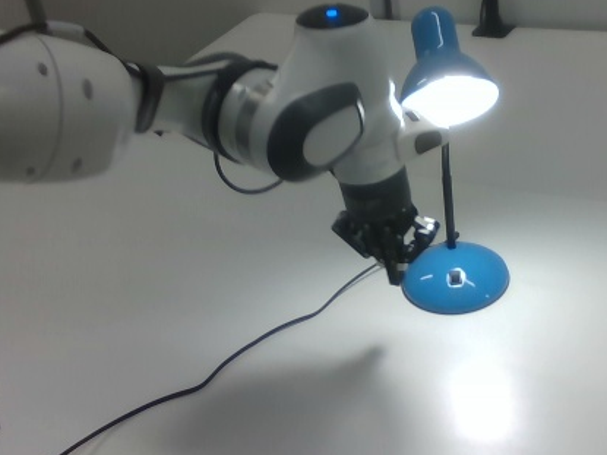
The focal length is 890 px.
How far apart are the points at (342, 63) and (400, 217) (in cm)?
21.6
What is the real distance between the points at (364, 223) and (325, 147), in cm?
19.2
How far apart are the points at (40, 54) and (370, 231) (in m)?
0.461
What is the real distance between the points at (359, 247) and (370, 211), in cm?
9.5
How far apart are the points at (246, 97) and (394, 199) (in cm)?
21.1
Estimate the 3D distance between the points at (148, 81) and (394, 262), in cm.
36.4
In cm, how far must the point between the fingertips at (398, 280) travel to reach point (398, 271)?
2.5
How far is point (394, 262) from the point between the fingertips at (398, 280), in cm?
4.5
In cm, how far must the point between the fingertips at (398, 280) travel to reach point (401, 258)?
4.9
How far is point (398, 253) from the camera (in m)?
1.008
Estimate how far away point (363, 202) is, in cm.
93.6
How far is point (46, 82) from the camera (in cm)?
60.3
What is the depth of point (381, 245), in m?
1.009
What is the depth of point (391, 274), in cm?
103.9
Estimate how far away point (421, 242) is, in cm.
97.9
